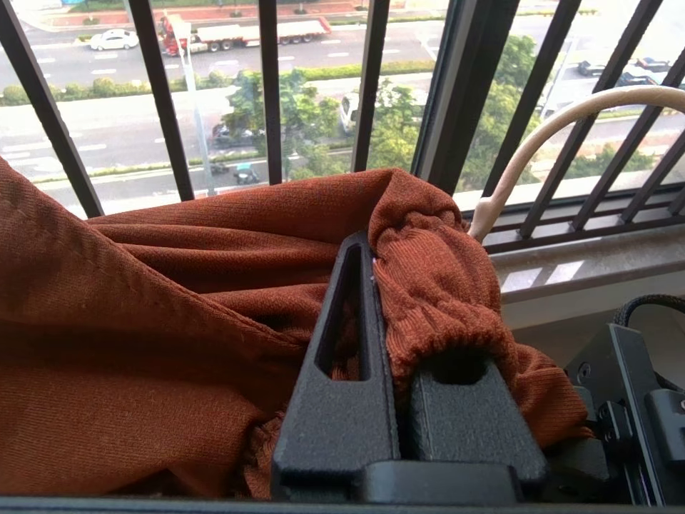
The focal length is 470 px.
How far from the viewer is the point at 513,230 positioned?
1016 mm

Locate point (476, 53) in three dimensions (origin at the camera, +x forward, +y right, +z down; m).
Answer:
(0.694, 0.201, -0.306)

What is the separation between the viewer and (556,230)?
3.393 feet

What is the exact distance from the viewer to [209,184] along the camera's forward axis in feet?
2.61

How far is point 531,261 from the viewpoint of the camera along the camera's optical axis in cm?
104.3

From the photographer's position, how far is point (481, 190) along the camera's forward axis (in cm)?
92.2

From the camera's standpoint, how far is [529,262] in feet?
3.42

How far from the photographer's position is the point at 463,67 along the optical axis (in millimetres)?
713

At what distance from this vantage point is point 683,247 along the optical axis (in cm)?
107.9

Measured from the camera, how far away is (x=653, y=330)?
123.6cm
